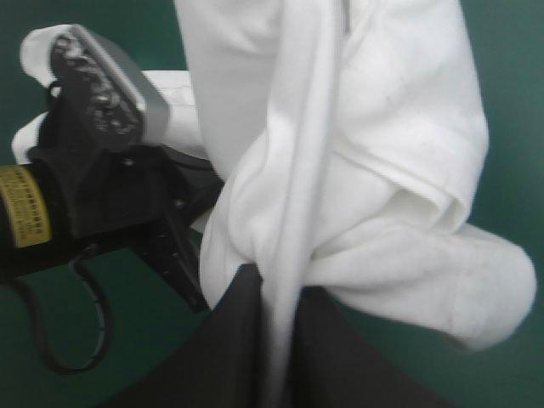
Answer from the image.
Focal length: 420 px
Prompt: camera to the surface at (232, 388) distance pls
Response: 6.3 centimetres

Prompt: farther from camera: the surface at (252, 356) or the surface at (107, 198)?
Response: The surface at (107, 198)

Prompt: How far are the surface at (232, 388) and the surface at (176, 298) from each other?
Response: 31.1 centimetres

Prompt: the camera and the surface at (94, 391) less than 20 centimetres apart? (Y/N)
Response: N

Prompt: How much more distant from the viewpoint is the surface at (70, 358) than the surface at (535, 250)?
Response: 19.9 centimetres

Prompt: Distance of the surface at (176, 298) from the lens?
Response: 35.7 centimetres

